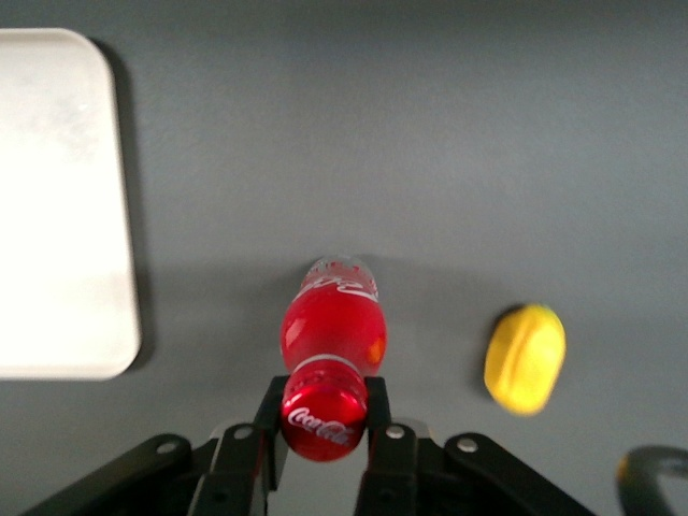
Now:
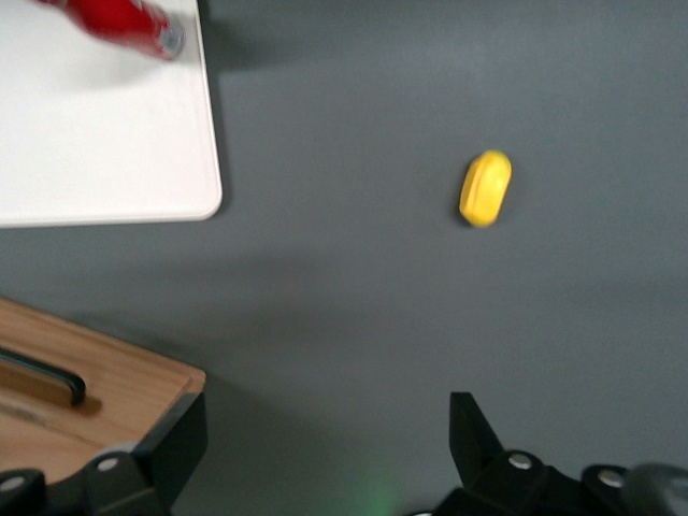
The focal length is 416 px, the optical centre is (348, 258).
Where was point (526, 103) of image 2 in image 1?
[581, 235]
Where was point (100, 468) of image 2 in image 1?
on the gripper
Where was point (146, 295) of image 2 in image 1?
[16, 480]
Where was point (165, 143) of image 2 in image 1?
[52, 269]
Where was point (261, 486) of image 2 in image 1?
out of view
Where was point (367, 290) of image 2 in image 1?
[345, 483]
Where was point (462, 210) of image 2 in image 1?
[491, 387]
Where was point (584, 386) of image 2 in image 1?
out of view
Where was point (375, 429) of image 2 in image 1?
out of view
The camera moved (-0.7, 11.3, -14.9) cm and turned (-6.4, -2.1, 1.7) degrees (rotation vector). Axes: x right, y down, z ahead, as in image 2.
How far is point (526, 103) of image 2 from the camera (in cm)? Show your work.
In image 1: (581, 235)
Lens distortion: small
With the camera's turn undone = (581, 235) rotated by (6.4, 2.1, -1.7) degrees = (603, 179)
Disparity in x = 603 - 526 = 77 px
Pixels from centre = 603 - 348 = 255 px
Depth = (focal length * move right - pixels from centre * move ahead) / disparity = (416 * (-0.7) - 255 * (-14.9)) / 77 = (-291.2 - (-3799.5)) / 77 = 3508.3 / 77 = 45.6 cm
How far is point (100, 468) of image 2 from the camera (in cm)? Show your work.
In image 1: it moves with the camera, so can't triangulate
Depth: about 9.5 cm
